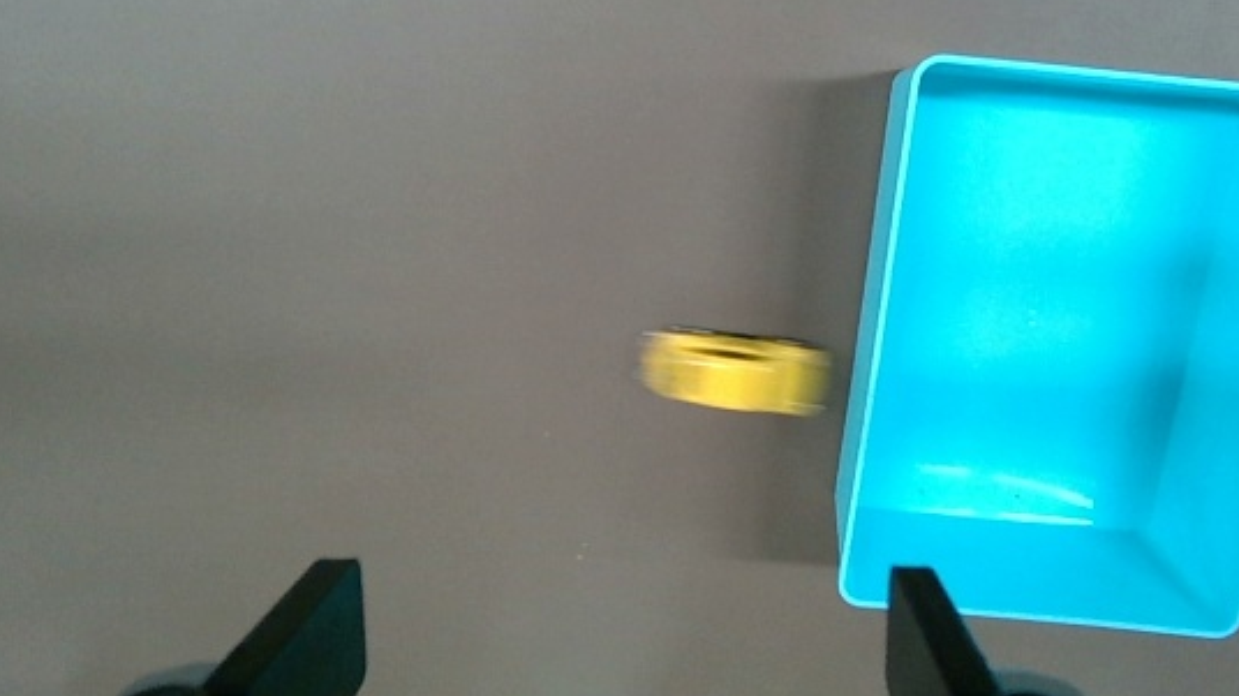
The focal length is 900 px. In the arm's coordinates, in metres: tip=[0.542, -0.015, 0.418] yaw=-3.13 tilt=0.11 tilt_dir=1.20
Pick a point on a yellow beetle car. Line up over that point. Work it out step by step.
Yellow beetle car: pixel (731, 371)
Going straight down, the gripper lands at: (696, 210)
Error right in the picture ≈ 0.021 m
Error up in the picture ≈ -0.096 m
Picture right, in the arm's axes = (cos(yaw), sin(yaw)) = (cos(-3.13), sin(-3.13)) = (-1.000, -0.012)
Picture up, in the arm's axes = (-sin(yaw), cos(yaw)) = (0.012, -1.000)
Move = error right × picture right + error up × picture up = 0.021 × (-1.000, -0.012) + (-0.096) × (0.012, -1.000) = (-0.022, 0.096) m
Goal = tip + move = (0.542, -0.015) + (-0.022, 0.096) = (0.520, 0.081) m
Length of the move = √((-0.022)² + 0.096²) = 0.098 m
Lined up before moving (within 0.02 m)? 0.098 ≥ 0.02, so no
